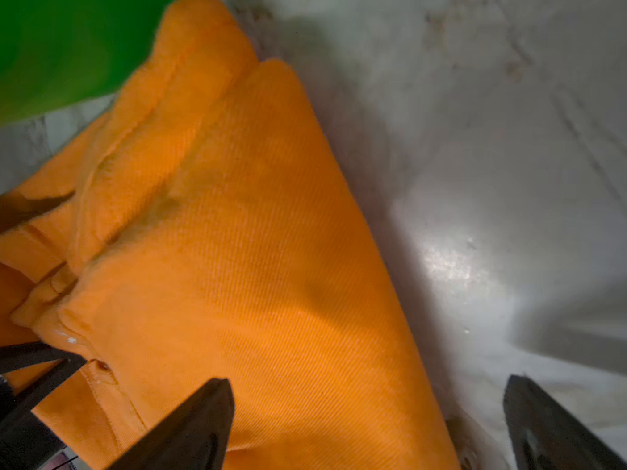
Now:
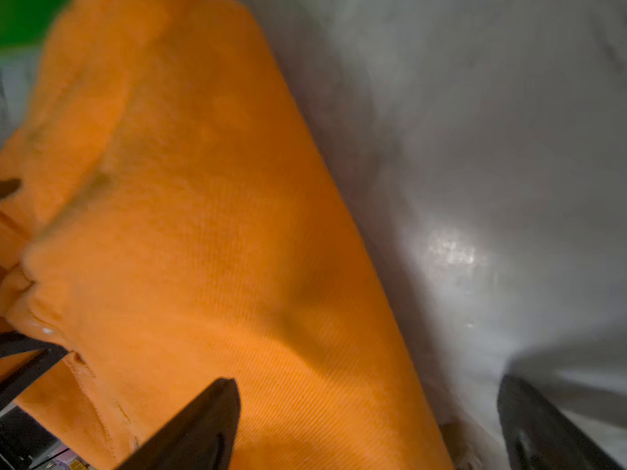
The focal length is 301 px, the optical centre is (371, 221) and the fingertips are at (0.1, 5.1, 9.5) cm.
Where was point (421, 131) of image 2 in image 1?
[428, 172]
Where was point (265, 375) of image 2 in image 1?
[287, 374]
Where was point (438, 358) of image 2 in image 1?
[440, 361]
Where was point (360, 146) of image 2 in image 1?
[377, 182]
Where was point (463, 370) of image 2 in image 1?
[461, 371]
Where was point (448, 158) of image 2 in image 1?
[450, 193]
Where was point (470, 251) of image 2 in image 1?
[467, 269]
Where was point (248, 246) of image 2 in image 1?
[285, 257]
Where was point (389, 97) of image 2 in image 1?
[403, 146]
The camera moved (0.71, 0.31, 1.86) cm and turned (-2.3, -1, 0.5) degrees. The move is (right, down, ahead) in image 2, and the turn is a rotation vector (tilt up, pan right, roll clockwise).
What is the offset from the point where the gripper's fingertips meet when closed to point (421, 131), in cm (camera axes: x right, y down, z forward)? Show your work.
In image 1: (428, 172)
Lens distortion: small
Without the rotation = (428, 172) rotated by (2.3, 1, -0.5) degrees = (433, 159)
Disparity in y = 159 - 131 = 28 px
Pixels from centre = 159 - 221 = -62 px
Depth = (focal length * move down - pixels from centre * move ahead) / disparity = (301 * 0.31 - (-62) * 1.86) / 28 = (93.31 - (-115.32)) / 28 = 208.63 / 28 = 7.5 cm
Right of the camera = (x - centre x) * depth / focal length = (421 - 371) * 7.5 / 301 = 1.2 cm
Down from the camera = (y - centre y) * depth / focal length = (131 - 221) * 7.5 / 301 = -2.2 cm
From the fingertips = (right, down, depth) - fingertips = (1.2, -2.2, 7.5) - (0.1, 5.1, 9.5) = (1.1, -7.3, -2.0) cm
Would the fingertips close on that exact spot? no
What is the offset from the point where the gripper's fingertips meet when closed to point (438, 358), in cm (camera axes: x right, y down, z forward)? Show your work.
In image 1: (440, 361)
Lens distortion: small, but non-square pixels can throw off triangulation
Depth by eye ~ 10.7 cm
Right of the camera ~ 2.4 cm
Down from the camera ~ 4.5 cm
From the fingertips = (right, down, depth) - fingertips = (2.4, 4.5, 10.7) - (0.1, 5.1, 9.5) = (2.3, -0.6, 1.2) cm
Would the fingertips close on that exact spot? maybe
